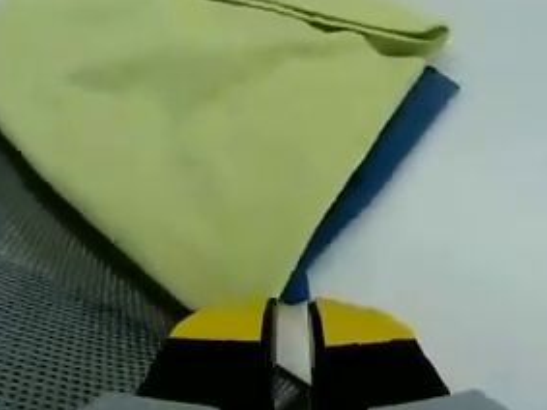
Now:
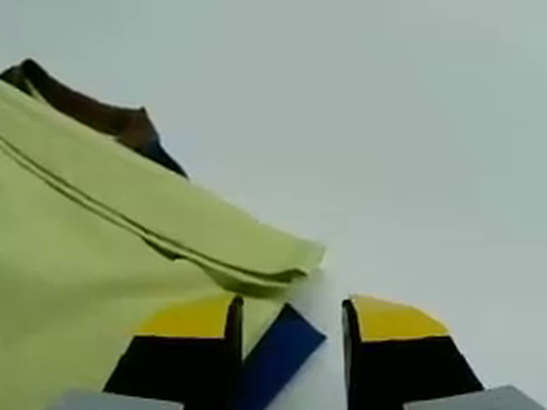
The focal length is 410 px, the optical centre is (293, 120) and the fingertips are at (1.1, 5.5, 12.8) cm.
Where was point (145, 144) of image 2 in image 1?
out of view
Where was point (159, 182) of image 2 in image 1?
out of view
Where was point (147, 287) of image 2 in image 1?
[316, 50]
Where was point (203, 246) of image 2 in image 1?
[358, 17]
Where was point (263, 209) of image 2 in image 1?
out of view
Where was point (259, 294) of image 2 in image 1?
[408, 52]
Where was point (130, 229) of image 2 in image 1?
[292, 14]
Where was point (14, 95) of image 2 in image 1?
out of view
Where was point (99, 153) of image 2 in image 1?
out of view
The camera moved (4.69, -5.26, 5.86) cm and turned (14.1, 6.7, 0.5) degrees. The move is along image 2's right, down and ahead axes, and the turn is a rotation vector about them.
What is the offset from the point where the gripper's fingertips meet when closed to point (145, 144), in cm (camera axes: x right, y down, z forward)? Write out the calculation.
Same point in image 1: out of view, so can't triangulate
Estimated depth ≈ 20.8 cm
Right of the camera ≈ -7.9 cm
Down from the camera ≈ 1.2 cm
Offset = (right, down, depth) - fingertips = (-7.9, 1.2, 20.8) - (1.1, 5.5, 12.8) = (-9.0, -4.3, 8.0) cm
If I closed now, would that point be between the fingertips? no
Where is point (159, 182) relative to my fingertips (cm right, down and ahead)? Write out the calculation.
Same point in image 1: out of view, so can't triangulate
Estimated depth ≈ 18.8 cm
Right of the camera ≈ -6.4 cm
Down from the camera ≈ 3.0 cm
Offset = (right, down, depth) - fingertips = (-6.4, 3.0, 18.8) - (1.1, 5.5, 12.8) = (-7.5, -2.5, 6.0) cm
If I closed now, would that point be between the fingertips? no
